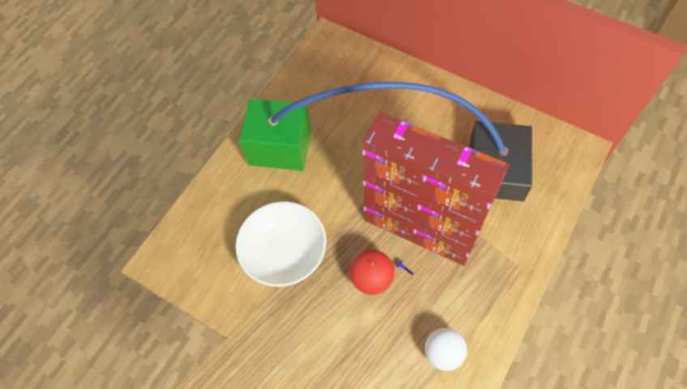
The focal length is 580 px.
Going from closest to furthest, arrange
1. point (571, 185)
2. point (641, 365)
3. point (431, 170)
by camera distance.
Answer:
point (431, 170) < point (571, 185) < point (641, 365)

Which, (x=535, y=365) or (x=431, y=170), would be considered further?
(x=535, y=365)

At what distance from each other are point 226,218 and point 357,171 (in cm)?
26.8

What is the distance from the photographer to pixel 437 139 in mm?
832

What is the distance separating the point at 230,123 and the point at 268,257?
1352 millimetres

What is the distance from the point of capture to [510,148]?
107.5 centimetres

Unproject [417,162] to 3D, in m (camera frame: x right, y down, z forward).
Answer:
(0.104, -0.045, 0.817)

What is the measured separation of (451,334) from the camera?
93.3 cm

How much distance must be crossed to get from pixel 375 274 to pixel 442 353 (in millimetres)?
165

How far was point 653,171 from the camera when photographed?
214.8cm

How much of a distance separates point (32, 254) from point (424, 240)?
5.449 ft

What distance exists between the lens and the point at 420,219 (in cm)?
96.7

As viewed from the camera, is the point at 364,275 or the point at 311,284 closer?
the point at 364,275

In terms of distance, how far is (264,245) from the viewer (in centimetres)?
107.4

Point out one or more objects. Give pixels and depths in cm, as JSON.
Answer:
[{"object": "bowl", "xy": [280, 244], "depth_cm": 107.4}, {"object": "ball", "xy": [445, 349], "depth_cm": 91.7}, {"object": "box", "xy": [427, 187], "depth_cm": 86.2}]

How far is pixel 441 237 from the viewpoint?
0.987m

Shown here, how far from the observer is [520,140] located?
108.2cm

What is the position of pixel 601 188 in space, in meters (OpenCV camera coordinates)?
(0.940, -0.022, 2.126)
